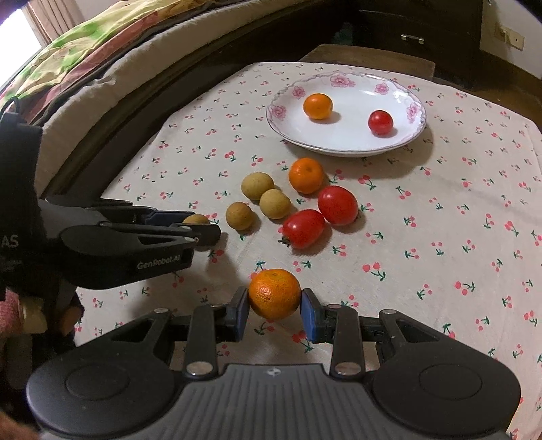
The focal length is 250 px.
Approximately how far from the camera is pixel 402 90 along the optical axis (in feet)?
0.823

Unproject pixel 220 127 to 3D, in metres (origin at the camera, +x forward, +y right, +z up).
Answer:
(0.327, -0.074, 0.153)

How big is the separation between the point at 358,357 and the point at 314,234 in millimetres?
139

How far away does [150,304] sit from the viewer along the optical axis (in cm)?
21.4

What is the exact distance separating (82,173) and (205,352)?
360 millimetres

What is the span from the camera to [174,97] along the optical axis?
366 millimetres

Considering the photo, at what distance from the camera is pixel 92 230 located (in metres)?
0.118

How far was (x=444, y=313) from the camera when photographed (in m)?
0.153

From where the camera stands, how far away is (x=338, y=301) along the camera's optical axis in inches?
7.13

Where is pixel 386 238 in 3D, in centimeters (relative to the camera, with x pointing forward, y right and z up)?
(19.6, 9.4, -0.3)

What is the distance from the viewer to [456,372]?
4.5 cm

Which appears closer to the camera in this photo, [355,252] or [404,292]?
[404,292]

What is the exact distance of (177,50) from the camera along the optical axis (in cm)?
32.9

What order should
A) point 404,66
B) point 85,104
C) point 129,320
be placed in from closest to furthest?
point 129,320, point 85,104, point 404,66

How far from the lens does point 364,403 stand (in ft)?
0.141

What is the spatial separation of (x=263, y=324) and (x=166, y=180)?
218mm

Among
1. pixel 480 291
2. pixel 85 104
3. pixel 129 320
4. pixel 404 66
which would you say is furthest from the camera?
pixel 404 66

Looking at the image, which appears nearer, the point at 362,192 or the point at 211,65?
the point at 362,192

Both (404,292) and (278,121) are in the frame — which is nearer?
(404,292)

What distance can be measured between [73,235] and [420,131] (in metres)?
0.287

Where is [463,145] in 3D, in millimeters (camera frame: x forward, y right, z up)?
(224, 227, 108)

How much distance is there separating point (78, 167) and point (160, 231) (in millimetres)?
269

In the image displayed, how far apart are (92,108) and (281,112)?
27.4 centimetres
